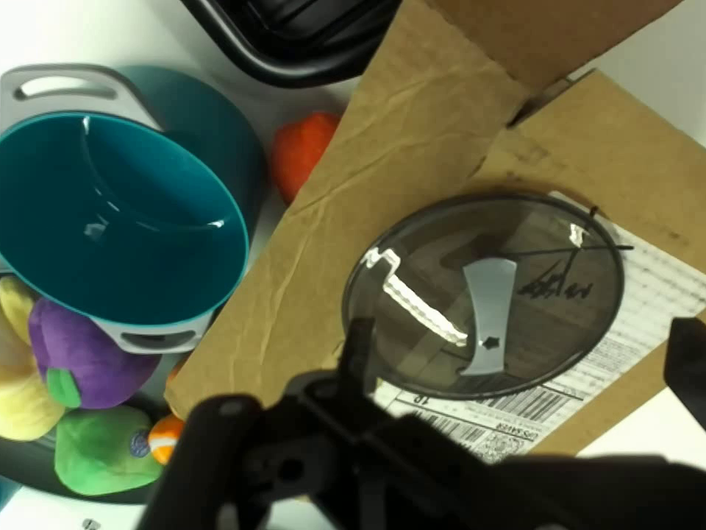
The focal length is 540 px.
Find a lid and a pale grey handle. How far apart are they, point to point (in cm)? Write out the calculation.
Lid: pixel (486, 282), depth: about 20.9 cm
Pale grey handle: pixel (116, 100), depth: about 20.9 cm
Offset across the image: about 15.9 cm
Depth offset = 20.9 - 20.9 = 0.0 cm
Total distance = sqrt(offset across the image^2 + depth offset^2) = sqrt(15.9^2 + 0.0^2) = 15.9 cm
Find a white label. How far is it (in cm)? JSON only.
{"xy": [498, 425], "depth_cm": 27.4}
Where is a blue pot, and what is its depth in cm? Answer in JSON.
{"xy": [120, 186], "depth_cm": 30.9}
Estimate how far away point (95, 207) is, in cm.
30.2
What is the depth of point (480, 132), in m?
0.182
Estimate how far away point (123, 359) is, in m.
0.312
